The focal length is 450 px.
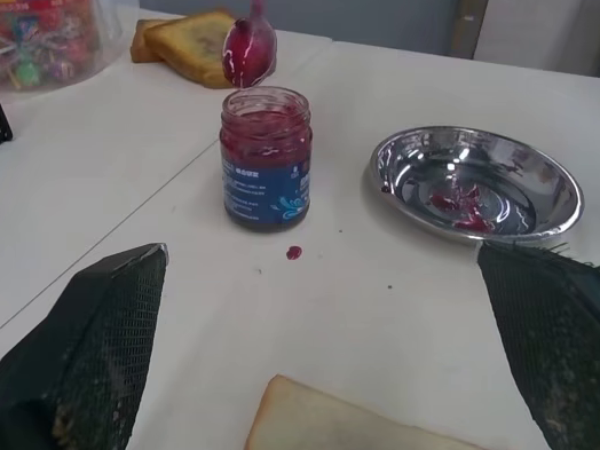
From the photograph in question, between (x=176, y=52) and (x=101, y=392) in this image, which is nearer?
(x=101, y=392)

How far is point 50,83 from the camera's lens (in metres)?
0.47

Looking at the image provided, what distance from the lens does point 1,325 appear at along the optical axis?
23.3cm

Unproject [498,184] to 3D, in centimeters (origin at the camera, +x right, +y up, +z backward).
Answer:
(14.8, 3.0, -34.1)

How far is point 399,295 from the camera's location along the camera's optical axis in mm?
261

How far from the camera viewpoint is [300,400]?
0.648ft

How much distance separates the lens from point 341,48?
0.60 metres

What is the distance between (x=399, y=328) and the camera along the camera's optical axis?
242 mm

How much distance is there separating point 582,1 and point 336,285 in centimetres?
90.4

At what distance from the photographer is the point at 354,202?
329 millimetres

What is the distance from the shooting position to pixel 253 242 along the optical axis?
0.29 metres

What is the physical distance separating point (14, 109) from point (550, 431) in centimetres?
50.8

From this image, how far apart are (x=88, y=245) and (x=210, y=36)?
0.34 meters

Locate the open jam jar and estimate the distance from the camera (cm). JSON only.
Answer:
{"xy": [265, 157], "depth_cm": 26.3}

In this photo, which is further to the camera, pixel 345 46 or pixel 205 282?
pixel 345 46

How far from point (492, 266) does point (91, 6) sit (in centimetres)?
53.3

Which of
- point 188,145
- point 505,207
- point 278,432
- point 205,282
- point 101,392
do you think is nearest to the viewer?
point 101,392

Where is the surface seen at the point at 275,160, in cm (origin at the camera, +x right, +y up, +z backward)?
(-1.5, 3.7, -26.5)
